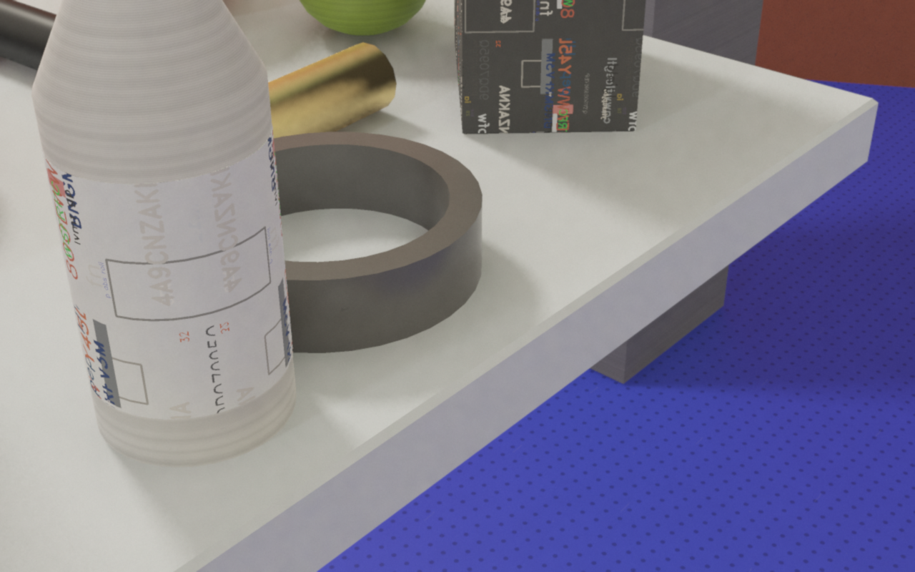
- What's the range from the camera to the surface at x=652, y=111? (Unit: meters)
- ~0.49 m
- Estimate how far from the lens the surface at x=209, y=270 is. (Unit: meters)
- ~0.28 m
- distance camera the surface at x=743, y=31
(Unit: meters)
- ~1.72 m
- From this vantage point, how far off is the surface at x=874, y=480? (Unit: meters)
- ~1.64 m
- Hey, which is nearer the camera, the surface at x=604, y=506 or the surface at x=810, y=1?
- the surface at x=604, y=506
